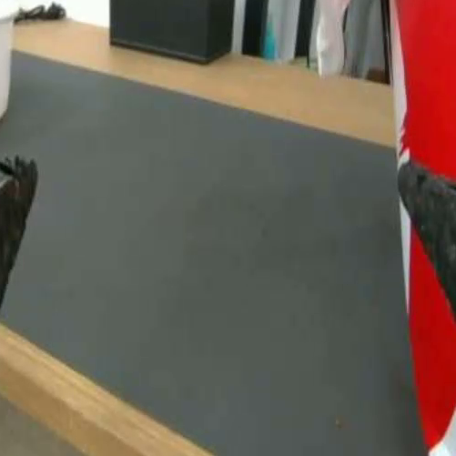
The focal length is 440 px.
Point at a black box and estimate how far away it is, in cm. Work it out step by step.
Pixel: (172, 18)
Endpoints: (110, 9), (232, 25)
Apparent size = √((232 − 110)² + (25 − 9)²) = 123 px
True size ≈ 22.5 cm
Distance from the camera = focal length × true size ÷ apparent size = 440 × 22.5 ÷ 123 = 80.5 cm
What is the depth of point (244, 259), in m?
0.333
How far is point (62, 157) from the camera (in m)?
0.455
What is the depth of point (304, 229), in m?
0.367
